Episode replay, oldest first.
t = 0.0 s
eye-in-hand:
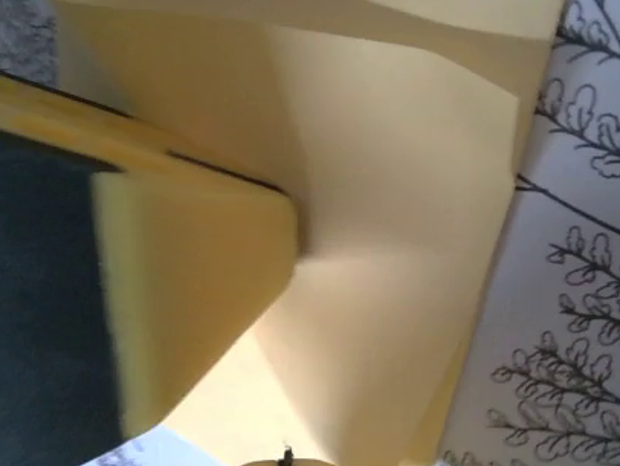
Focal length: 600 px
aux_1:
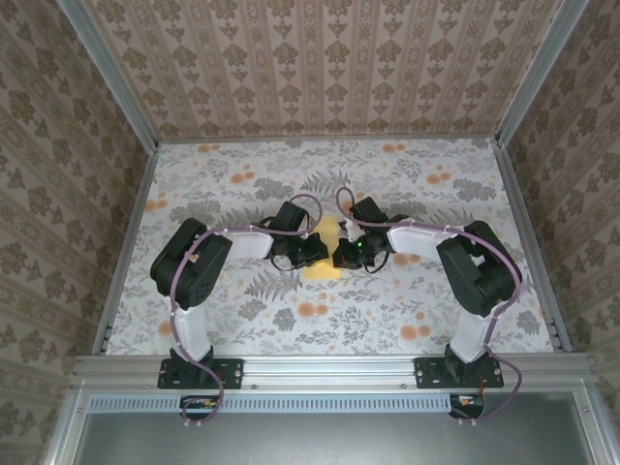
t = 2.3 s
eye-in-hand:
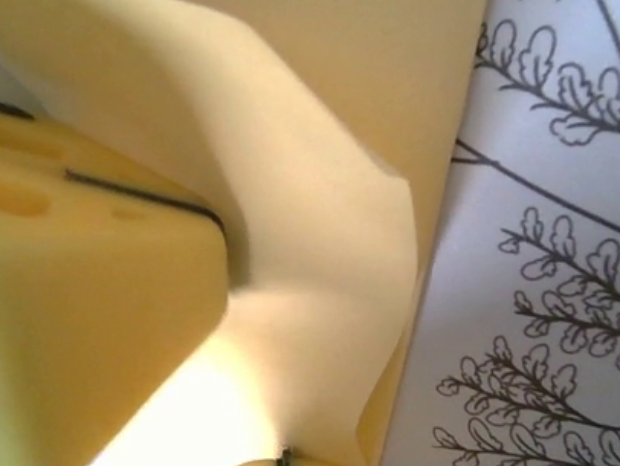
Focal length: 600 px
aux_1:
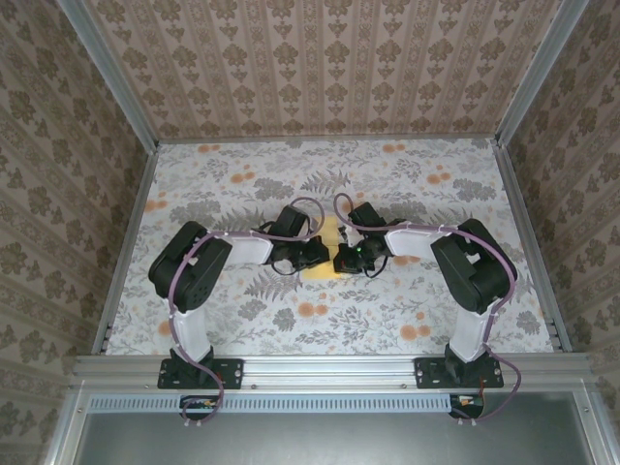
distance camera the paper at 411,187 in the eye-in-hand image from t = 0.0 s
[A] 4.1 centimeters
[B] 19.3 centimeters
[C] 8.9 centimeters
C
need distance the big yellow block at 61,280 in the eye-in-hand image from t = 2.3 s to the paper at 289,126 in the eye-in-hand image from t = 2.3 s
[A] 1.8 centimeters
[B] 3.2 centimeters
B
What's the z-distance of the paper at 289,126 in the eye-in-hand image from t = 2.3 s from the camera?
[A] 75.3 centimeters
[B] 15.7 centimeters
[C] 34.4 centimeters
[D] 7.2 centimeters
D
